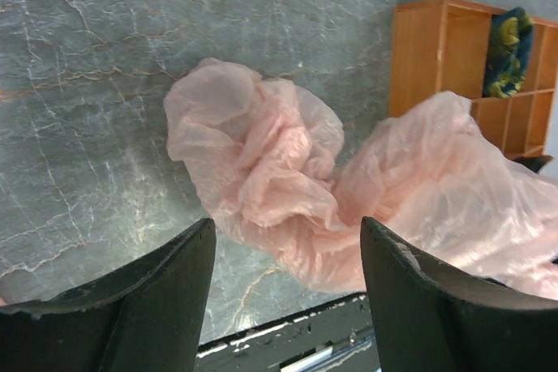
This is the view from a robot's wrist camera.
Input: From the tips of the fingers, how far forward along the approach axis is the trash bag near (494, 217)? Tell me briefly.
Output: Something like 1.8 centimeters.
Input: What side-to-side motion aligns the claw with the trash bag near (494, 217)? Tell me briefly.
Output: Estimate: 10.6 centimeters right.
